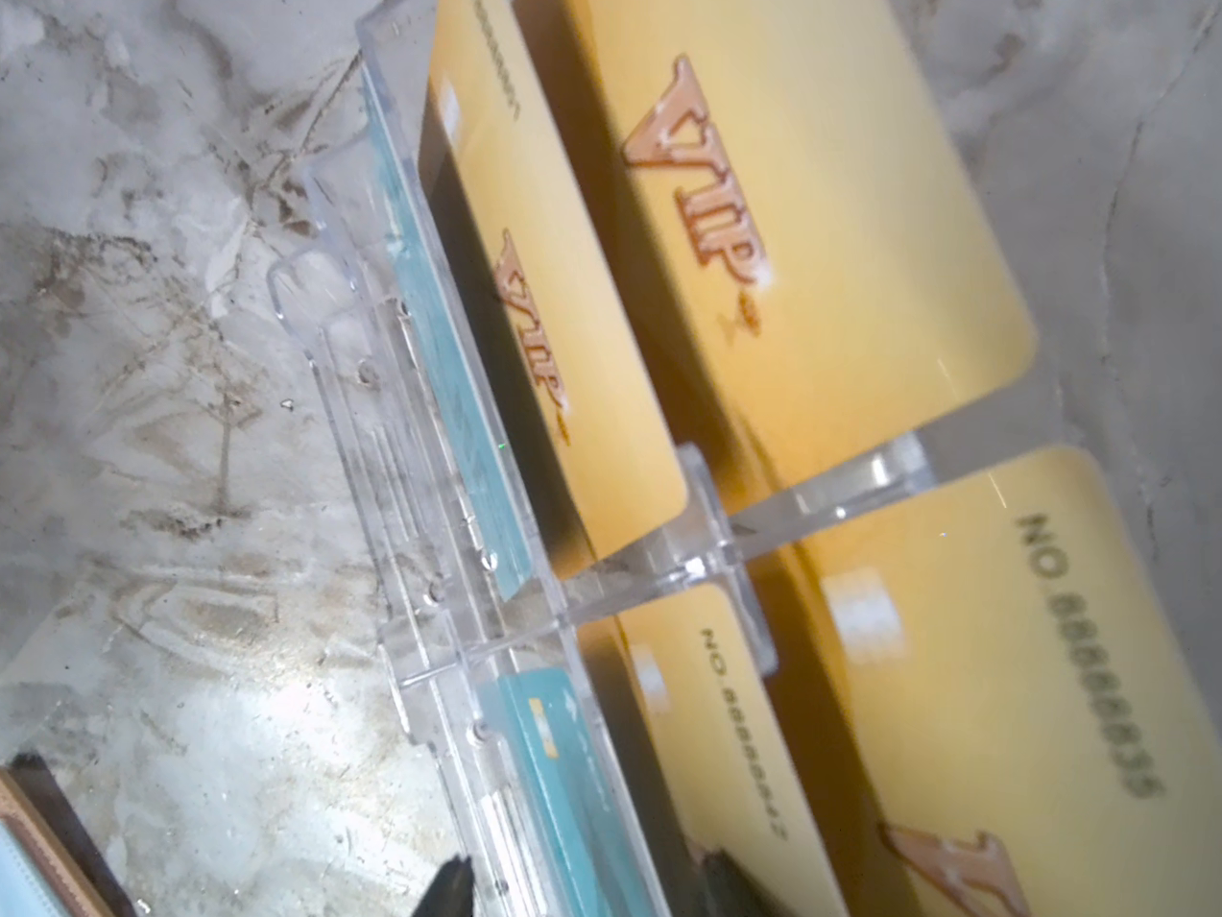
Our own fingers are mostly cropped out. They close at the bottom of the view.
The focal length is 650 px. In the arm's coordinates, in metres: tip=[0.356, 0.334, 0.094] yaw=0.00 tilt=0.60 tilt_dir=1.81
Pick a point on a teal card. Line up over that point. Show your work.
Teal card: at (575, 811)
Where the gripper would land: (595, 854)
Gap right in the picture ≈ -0.004 m
Gap up in the picture ≈ 0.005 m
Picture right, in the arm's axes = (cos(yaw), sin(yaw)) = (cos(0.00), sin(0.00)) = (1.000, 0.000)
Picture up, in the arm's axes = (-sin(yaw), cos(yaw)) = (0.000, 1.000)
Move = gap right * picture right + gap up * picture up = -0.004 * (1.000, 0.000) + 0.005 * (0.000, 1.000) = (-0.004, 0.005) m
New position = tip + move = (0.356, 0.334) + (-0.004, 0.005) = (0.352, 0.339) m
Length of the move = sqrt((-0.004)^2 + 0.005^2) = 0.006 m
Already lined up (within 0.02 m)? 0.006 < 0.02, so yes
